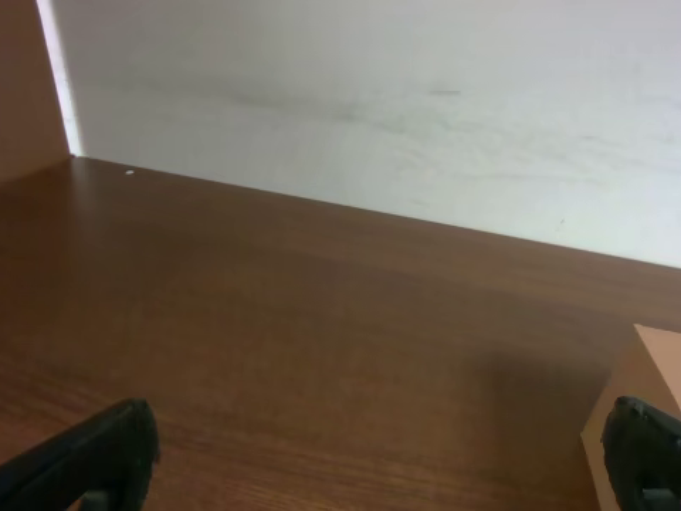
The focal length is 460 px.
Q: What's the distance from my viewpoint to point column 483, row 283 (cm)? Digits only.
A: 49.5
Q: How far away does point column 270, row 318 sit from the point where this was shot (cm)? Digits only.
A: 41.5
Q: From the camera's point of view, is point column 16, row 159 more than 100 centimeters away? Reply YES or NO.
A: NO
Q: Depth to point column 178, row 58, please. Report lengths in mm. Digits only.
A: 624
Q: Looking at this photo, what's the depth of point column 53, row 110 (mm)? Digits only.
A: 682
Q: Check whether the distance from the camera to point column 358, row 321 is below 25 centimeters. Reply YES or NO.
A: NO
